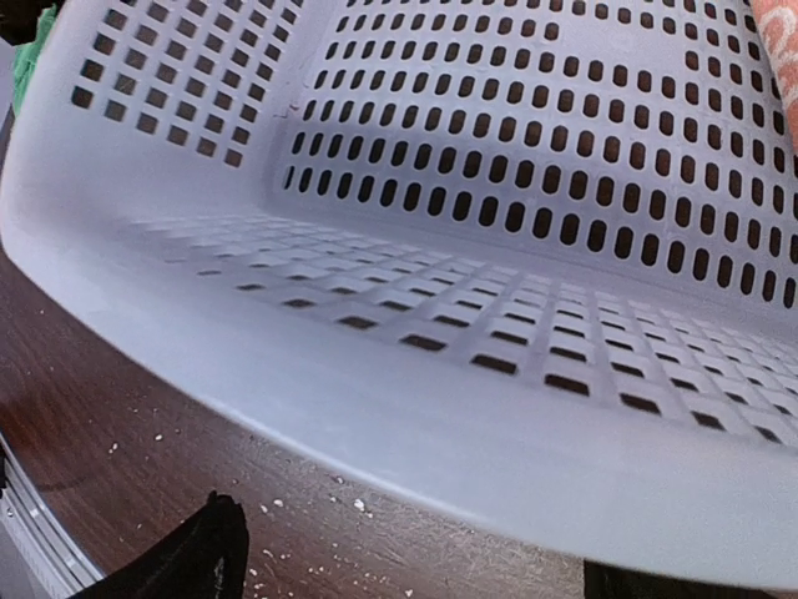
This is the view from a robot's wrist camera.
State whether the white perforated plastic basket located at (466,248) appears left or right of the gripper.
right
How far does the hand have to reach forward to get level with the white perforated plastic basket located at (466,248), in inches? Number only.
3.1
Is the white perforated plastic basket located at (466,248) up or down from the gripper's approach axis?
up
